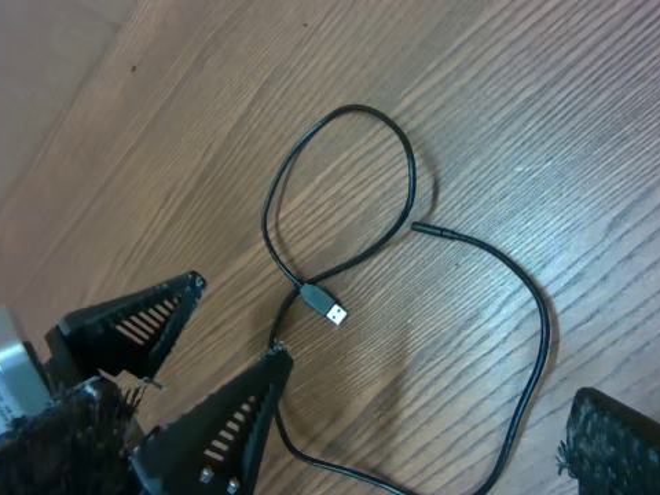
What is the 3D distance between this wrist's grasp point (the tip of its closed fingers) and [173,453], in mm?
118

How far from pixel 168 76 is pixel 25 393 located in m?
0.42

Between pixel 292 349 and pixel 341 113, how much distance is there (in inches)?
7.83

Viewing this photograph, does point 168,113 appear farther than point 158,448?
Yes

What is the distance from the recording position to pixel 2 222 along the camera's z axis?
696mm

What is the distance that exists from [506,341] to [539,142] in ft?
0.42

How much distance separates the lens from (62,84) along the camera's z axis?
1.969 ft

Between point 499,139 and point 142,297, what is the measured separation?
248mm

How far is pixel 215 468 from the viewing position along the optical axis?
0.20 metres

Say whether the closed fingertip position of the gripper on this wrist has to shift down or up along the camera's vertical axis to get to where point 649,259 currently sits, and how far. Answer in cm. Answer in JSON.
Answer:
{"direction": "up", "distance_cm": 2.8}

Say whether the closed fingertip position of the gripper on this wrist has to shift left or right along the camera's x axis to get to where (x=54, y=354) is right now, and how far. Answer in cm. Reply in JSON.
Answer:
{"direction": "left", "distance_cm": 15.2}

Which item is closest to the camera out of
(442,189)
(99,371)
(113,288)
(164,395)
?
(99,371)

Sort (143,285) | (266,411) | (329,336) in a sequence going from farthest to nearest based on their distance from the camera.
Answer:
1. (143,285)
2. (329,336)
3. (266,411)

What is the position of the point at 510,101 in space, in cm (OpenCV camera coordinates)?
(12.1, -9.8, 29.1)

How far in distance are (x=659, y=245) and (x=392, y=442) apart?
0.689 ft

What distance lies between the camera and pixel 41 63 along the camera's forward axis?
1.869 feet

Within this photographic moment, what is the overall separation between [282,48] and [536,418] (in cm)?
36.5

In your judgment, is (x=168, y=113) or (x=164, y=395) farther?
(x=168, y=113)

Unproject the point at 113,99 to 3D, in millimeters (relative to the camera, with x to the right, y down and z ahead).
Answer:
(-266, -183, 561)

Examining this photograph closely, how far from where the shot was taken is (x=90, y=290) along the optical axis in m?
0.54

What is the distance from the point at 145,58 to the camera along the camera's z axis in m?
0.53

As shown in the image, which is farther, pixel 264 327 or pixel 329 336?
pixel 264 327

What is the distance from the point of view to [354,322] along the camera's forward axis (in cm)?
34.0

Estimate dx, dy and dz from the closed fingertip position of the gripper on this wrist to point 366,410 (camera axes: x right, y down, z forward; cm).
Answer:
(2.2, 8.5, 23.1)

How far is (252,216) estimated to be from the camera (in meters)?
0.41

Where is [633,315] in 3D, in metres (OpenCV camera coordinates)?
(0.170, 0.038, 0.240)

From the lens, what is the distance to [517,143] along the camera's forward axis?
285 mm
